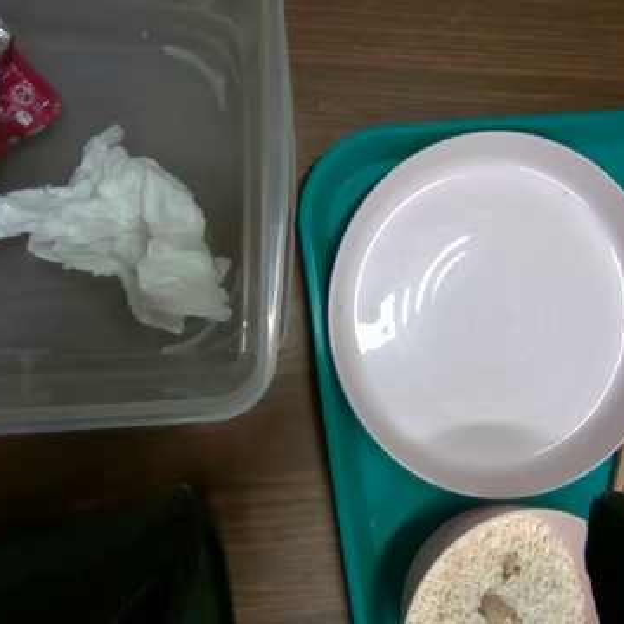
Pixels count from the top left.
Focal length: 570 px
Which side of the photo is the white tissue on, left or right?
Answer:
left
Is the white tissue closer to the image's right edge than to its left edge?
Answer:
no
